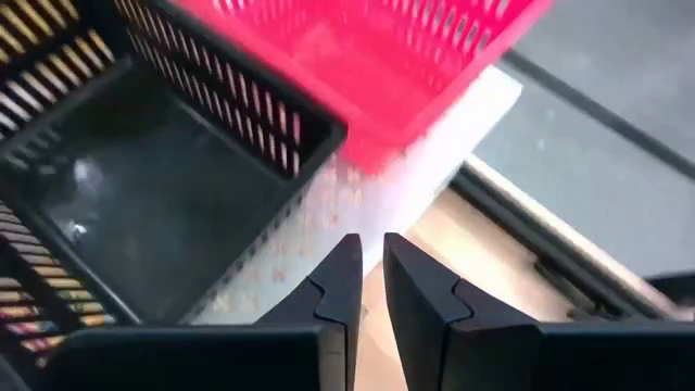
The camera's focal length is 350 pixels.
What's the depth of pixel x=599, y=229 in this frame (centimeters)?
about 119.8 cm
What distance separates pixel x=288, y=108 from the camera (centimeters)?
about 12.4 cm
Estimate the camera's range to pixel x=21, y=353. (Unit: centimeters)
about 9.2 cm
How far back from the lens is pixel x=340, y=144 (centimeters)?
about 11.4 cm
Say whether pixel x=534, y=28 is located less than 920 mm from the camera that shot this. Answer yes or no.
no
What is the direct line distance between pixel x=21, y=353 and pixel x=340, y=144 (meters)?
about 0.104 m
